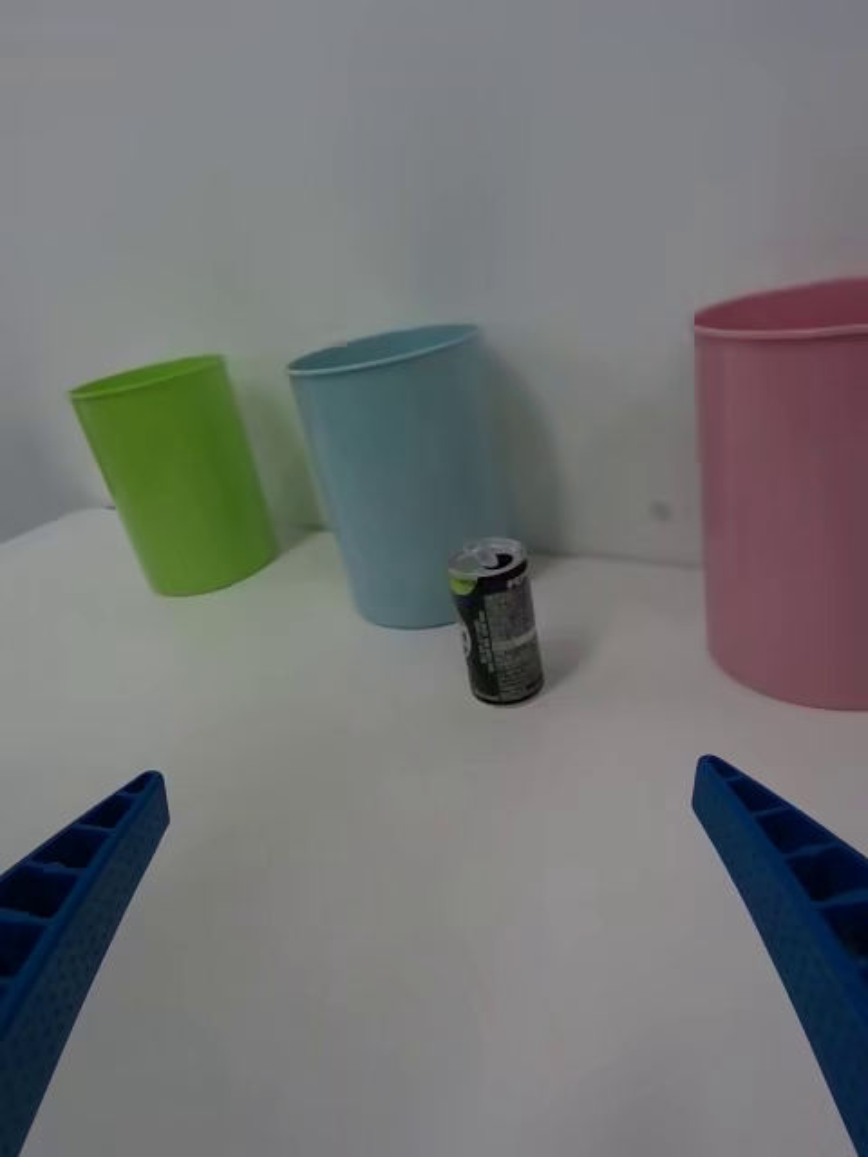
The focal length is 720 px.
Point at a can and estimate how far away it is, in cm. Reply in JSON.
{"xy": [492, 601], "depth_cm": 44.4}
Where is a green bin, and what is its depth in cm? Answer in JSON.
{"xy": [179, 463], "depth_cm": 69.6}
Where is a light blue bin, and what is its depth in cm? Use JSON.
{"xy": [402, 456], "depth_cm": 53.1}
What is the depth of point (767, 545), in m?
0.393
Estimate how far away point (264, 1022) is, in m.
0.311
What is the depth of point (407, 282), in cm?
62.6
